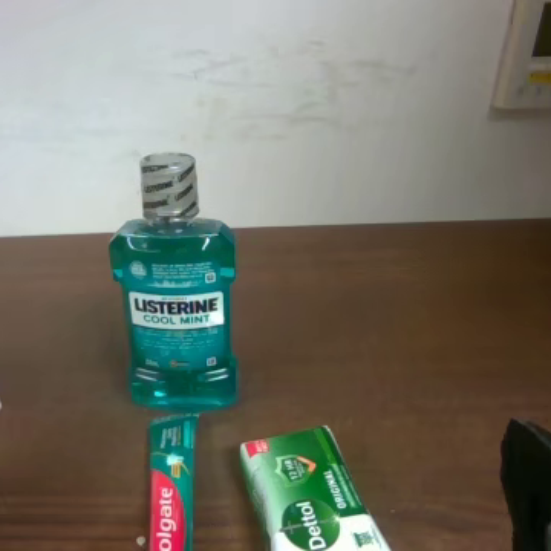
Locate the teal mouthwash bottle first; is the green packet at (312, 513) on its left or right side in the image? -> right
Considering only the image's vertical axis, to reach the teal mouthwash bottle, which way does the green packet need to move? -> up
